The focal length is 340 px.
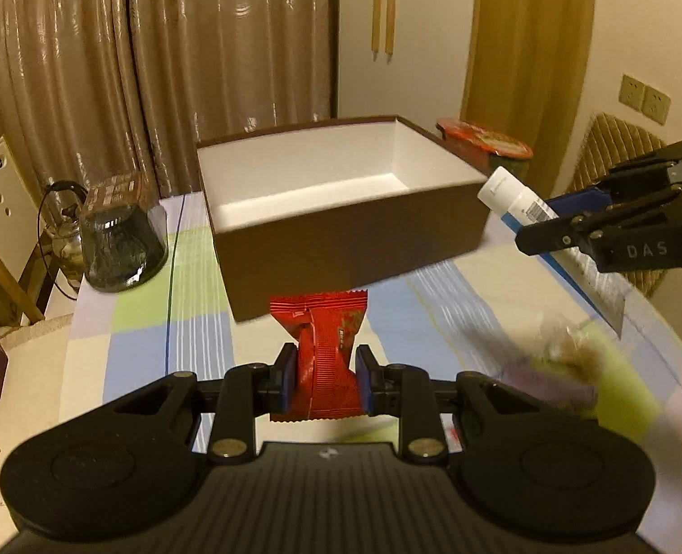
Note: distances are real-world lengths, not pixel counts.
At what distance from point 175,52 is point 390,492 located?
1.399 metres

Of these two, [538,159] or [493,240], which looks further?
[538,159]

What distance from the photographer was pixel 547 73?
0.626m

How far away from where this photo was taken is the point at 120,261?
33.5 centimetres

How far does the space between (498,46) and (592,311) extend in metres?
0.575

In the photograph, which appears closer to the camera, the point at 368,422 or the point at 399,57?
the point at 368,422

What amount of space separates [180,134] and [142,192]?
100.5 centimetres

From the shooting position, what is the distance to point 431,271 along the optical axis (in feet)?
1.325

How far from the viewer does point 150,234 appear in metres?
0.368

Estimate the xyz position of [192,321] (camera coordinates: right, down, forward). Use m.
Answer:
(-0.157, 0.048, 0.331)

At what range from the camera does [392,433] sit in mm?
259

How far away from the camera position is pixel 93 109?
0.909 meters

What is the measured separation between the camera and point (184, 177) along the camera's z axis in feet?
4.232

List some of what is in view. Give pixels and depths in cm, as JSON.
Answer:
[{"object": "checked tablecloth", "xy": [133, 343], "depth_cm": 30.1}, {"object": "blurred crumpled wrapper", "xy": [564, 343], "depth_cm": 30.2}, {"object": "brown box", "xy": [348, 248], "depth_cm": 32.8}, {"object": "red snack packet", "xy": [324, 356], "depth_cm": 13.5}]

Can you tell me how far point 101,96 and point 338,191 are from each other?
3.696 ft

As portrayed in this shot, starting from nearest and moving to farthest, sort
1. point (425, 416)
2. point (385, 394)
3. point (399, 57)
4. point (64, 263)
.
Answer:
point (425, 416), point (385, 394), point (64, 263), point (399, 57)

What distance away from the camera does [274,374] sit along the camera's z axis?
0.349ft

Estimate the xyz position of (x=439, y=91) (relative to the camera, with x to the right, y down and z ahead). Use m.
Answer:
(0.239, -0.438, 0.686)
